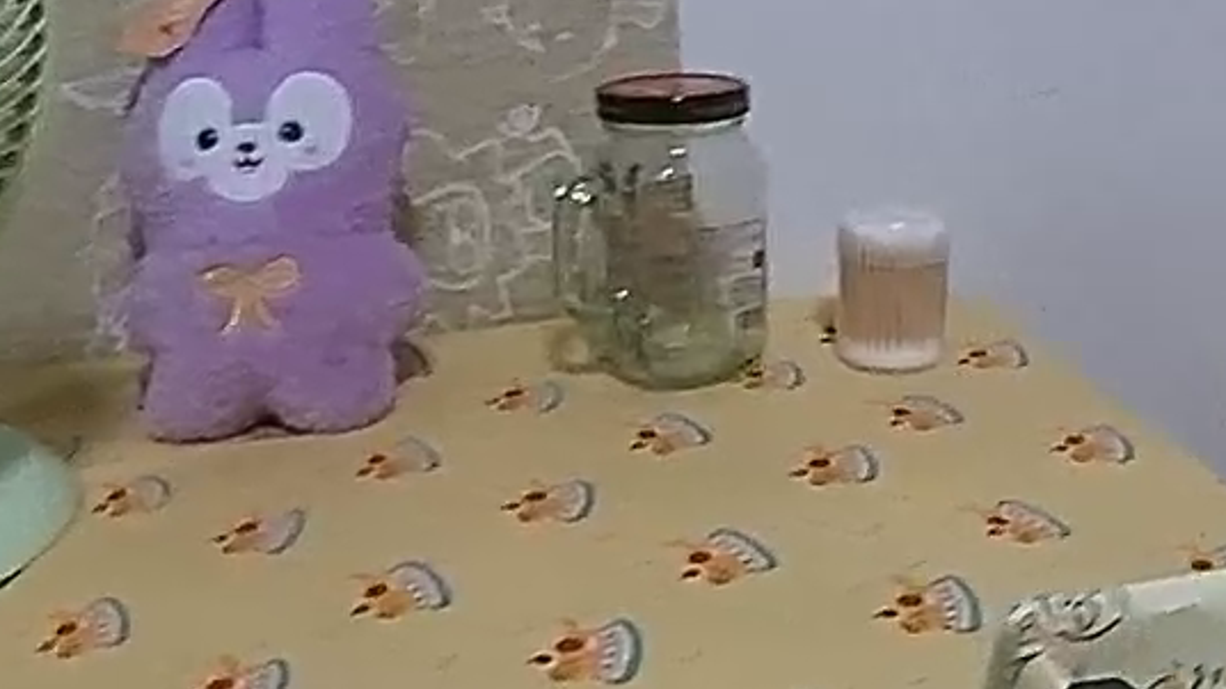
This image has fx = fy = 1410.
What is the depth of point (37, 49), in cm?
44.5
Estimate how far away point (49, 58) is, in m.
0.45
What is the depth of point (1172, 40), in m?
0.79
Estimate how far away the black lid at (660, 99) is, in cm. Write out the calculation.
Actual span ≈ 7.0 cm
Edge pixels: (595, 99), (749, 99)
Apparent span = 749 - 595 = 154 px
Depth = focal length × actual span / apparent span = 1410 × 7.0 / 154 = 64.1 cm
